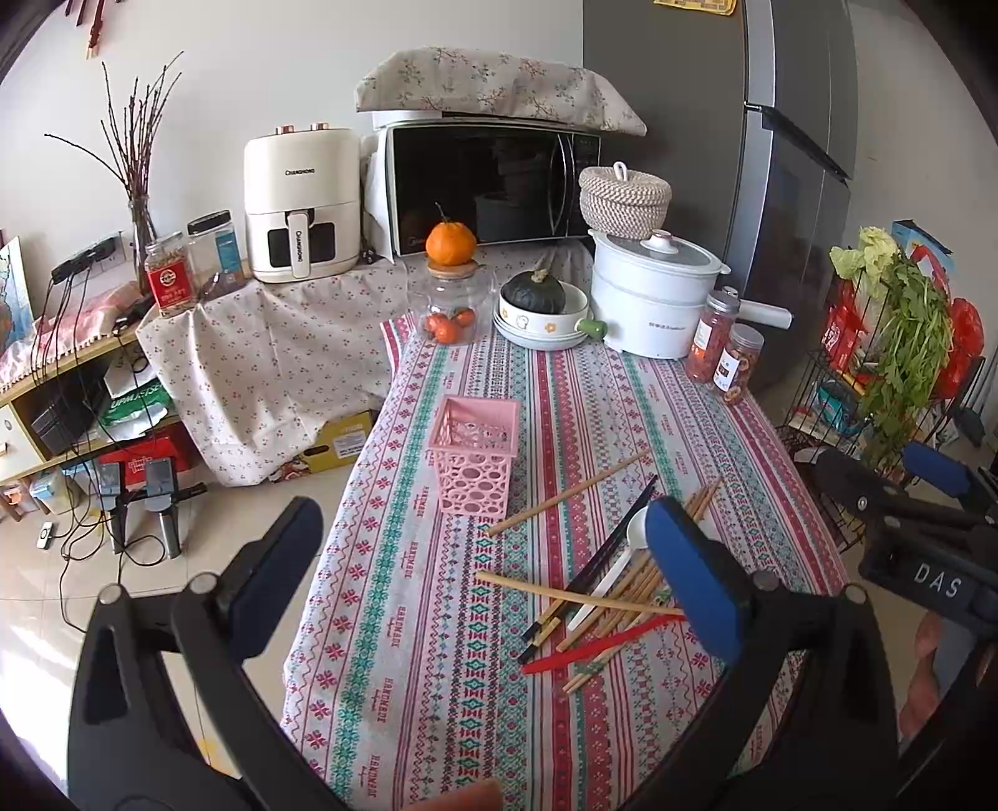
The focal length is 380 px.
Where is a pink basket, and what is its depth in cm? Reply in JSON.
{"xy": [462, 480], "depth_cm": 34.5}
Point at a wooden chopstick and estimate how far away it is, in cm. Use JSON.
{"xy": [584, 485], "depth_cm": 40.6}
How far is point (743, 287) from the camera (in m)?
0.65
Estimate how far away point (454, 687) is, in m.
0.23
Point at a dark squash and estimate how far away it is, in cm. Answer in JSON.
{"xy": [531, 291], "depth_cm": 59.0}
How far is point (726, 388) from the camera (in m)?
0.51
